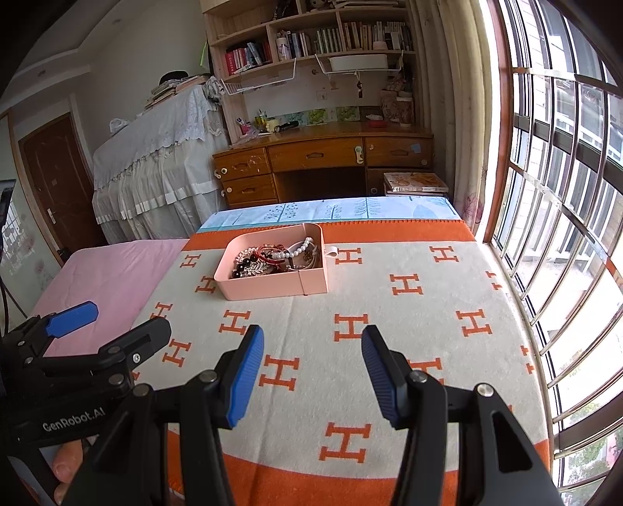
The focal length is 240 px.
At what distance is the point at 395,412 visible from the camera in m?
0.064

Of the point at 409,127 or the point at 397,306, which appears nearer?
the point at 397,306

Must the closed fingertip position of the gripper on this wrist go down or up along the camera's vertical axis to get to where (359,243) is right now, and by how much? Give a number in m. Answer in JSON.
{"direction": "up", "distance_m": 0.083}

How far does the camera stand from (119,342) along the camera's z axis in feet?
0.276

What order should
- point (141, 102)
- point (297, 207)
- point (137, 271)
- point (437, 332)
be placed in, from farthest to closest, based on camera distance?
point (141, 102), point (137, 271), point (297, 207), point (437, 332)

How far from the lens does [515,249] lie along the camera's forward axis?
27.36 inches

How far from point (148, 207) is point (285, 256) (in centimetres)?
149.0

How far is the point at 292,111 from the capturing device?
1376 mm

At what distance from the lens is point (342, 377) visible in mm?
250

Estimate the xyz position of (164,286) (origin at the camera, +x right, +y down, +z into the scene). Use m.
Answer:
(-0.312, 0.038, 0.434)

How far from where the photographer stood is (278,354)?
0.943 feet

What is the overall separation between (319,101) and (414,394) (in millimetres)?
1698

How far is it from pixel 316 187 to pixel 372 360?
150.3cm

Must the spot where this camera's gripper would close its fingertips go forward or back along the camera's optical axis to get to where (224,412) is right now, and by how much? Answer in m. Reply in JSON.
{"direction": "back", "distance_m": 0.068}

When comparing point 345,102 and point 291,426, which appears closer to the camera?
point 291,426

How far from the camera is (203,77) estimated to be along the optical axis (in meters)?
1.002

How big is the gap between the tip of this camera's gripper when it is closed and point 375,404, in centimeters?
15.6

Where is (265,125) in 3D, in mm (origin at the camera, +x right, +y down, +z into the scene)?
(-308, -941, 1348)

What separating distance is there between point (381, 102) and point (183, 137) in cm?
121.9

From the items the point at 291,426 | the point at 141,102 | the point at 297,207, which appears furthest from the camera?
the point at 141,102

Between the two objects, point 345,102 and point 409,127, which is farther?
point 345,102

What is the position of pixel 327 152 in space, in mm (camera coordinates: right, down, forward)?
(74, -564, 1062)

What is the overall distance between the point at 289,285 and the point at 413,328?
18.4cm

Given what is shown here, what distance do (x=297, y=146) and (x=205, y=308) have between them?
0.976m

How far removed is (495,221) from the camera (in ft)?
2.579

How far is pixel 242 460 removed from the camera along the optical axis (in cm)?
18.5

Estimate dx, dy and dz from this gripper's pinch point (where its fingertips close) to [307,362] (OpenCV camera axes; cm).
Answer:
(-0.7, 7.8, 14.3)
